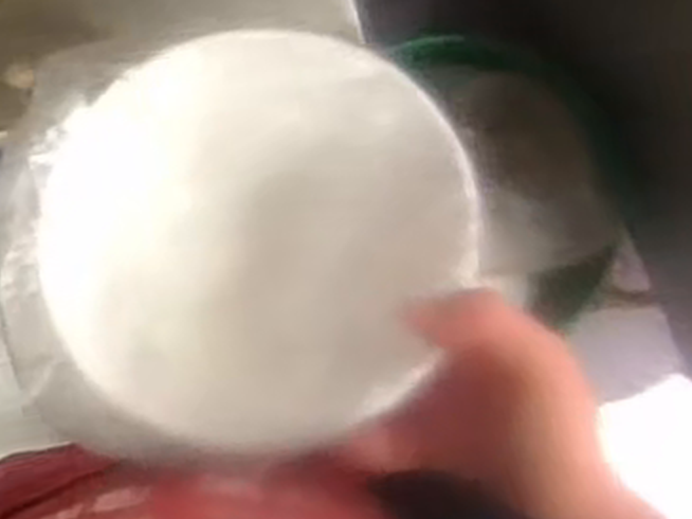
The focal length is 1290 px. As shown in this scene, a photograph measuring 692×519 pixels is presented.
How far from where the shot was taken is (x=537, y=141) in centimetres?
101.8

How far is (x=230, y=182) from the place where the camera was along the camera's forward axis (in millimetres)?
526

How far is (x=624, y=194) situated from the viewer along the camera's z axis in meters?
1.21

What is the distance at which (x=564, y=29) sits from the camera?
1.22 meters

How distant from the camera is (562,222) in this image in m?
1.04

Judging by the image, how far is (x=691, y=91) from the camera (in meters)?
1.04

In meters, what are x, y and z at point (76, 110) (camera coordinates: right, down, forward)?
(-0.108, -0.060, 0.511)

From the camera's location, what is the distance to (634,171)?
118.1cm

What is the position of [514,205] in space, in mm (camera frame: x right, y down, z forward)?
(132, -43, 1035)

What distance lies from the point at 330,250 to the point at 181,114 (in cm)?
8.2

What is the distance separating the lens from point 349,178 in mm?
516

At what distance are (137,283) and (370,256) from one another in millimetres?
96

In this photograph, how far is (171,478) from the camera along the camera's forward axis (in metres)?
0.48

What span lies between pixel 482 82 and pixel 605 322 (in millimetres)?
568

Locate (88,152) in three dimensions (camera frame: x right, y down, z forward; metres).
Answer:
(-0.105, -0.043, 0.516)
